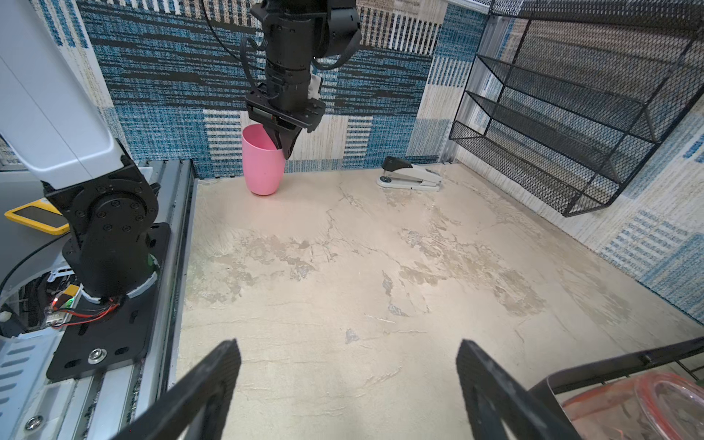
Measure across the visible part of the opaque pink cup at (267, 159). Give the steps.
Physical span ≈ 7.7 cm
Edges: (242, 160), (285, 159)
Span in the image = √((285 − 242)² + (160 − 159)²) = 43 px
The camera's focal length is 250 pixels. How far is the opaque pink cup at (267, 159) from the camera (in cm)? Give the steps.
Depth = focal length × physical span / span in the image = 250 × 7.7 / 43 = 44.8 cm
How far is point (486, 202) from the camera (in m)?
0.59
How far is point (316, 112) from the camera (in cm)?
36.8
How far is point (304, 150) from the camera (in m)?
0.64
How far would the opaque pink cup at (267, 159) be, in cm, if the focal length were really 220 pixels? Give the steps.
Depth = focal length × physical span / span in the image = 220 × 7.7 / 43 = 39.4 cm
